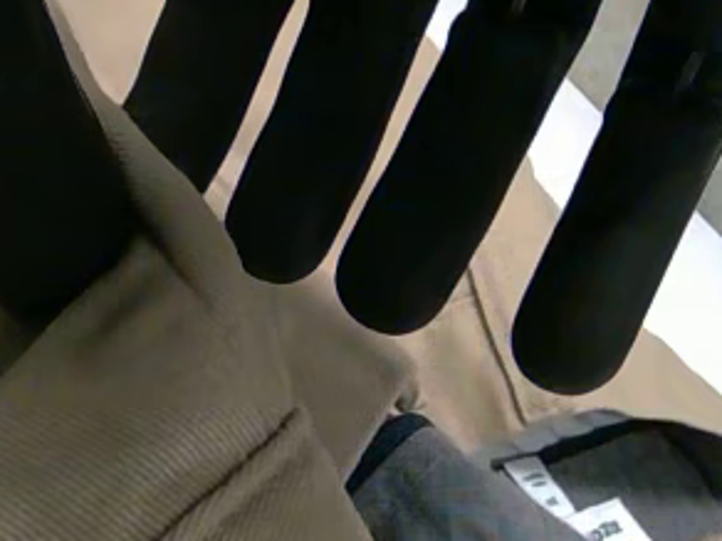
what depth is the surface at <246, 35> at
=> About 5.3 inches.
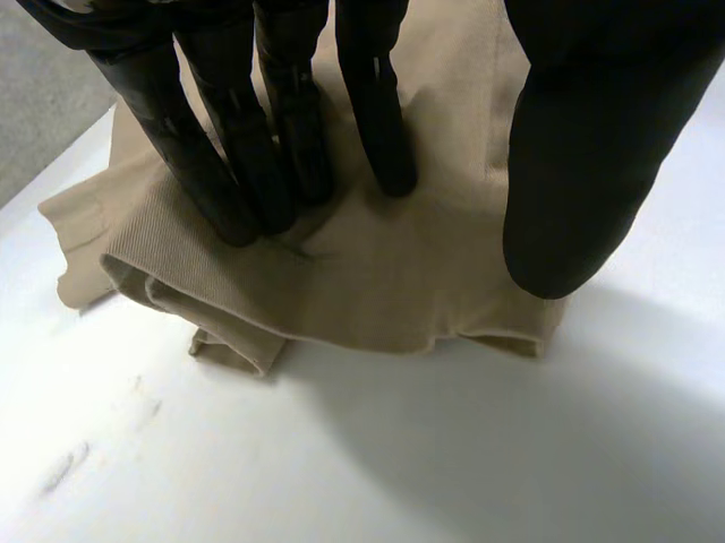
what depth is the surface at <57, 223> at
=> About 10.8 inches.
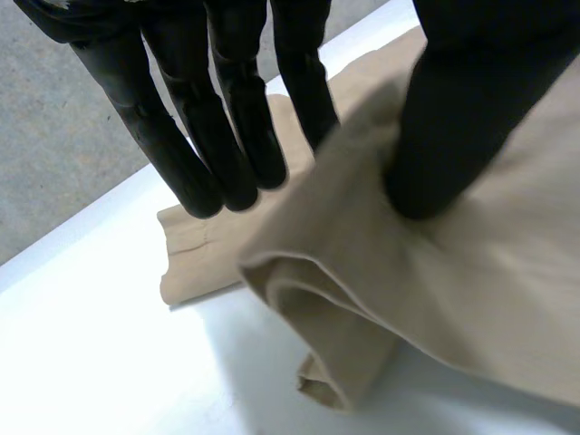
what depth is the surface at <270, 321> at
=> About 8.0 inches.
